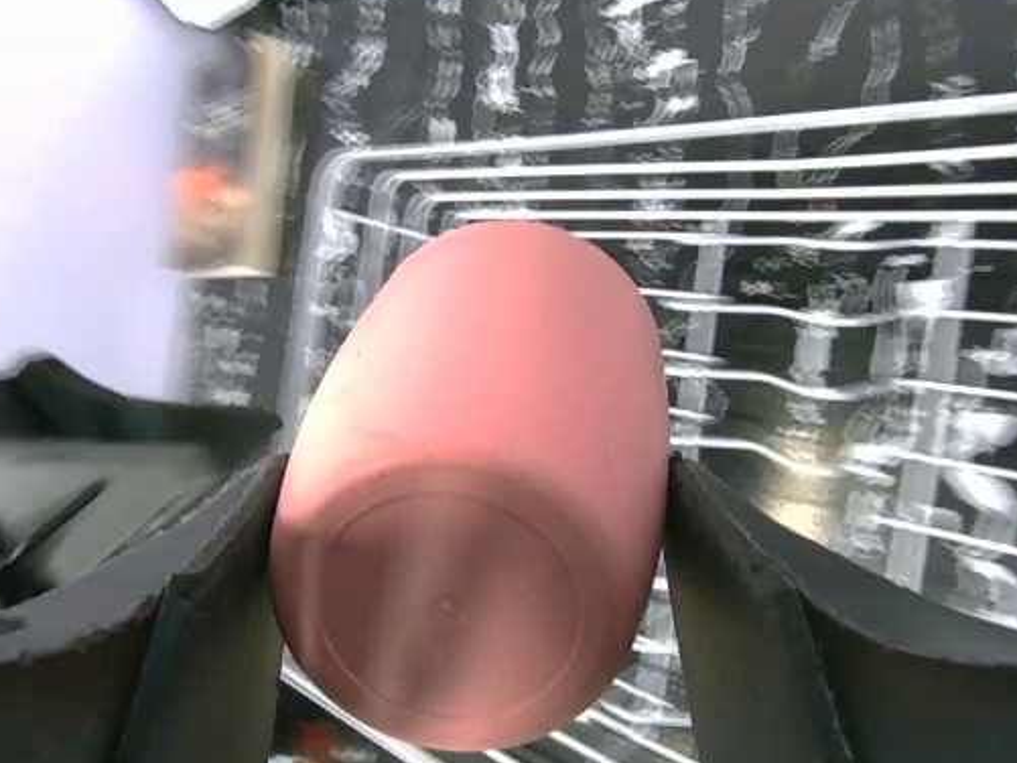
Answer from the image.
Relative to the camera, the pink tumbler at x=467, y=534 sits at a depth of 10.5 cm.
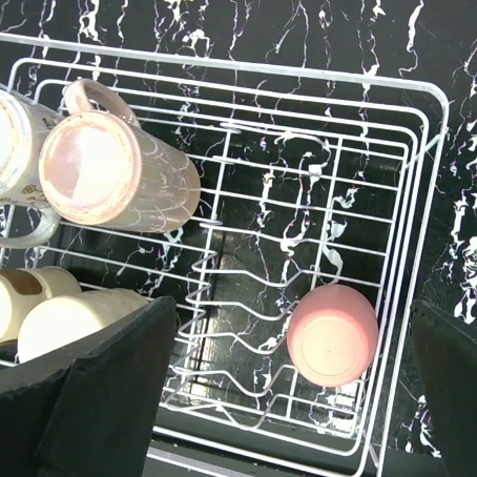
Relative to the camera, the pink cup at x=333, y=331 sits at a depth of 27.4 cm.
